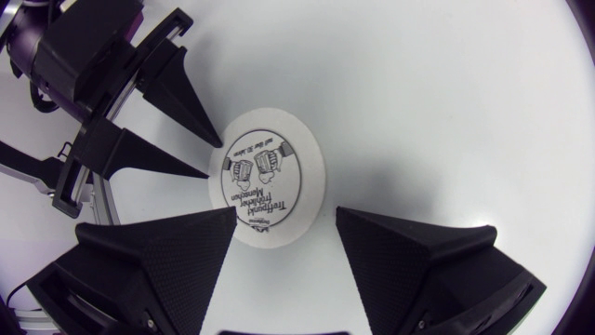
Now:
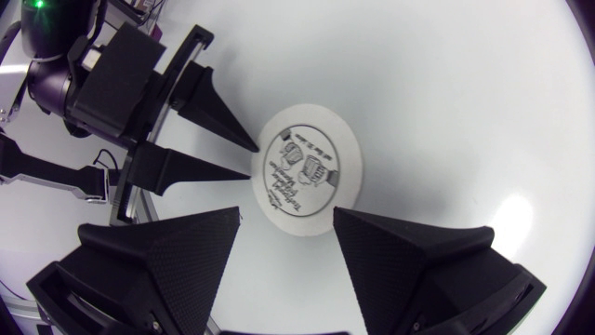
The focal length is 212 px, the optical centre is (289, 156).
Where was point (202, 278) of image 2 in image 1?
on the gripper
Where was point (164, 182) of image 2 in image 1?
moved
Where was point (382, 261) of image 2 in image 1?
on the gripper
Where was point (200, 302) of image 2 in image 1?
on the gripper
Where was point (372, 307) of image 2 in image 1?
on the gripper
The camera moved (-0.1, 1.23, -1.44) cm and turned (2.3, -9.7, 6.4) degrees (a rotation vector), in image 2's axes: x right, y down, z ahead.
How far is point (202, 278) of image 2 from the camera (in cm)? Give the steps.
Same point in image 1: it moves with the camera, so can't triangulate
Depth ~ 7.3 cm
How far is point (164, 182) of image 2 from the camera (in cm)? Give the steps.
Same point in image 1: it moved, so can't triangulate
Depth ~ 11.6 cm
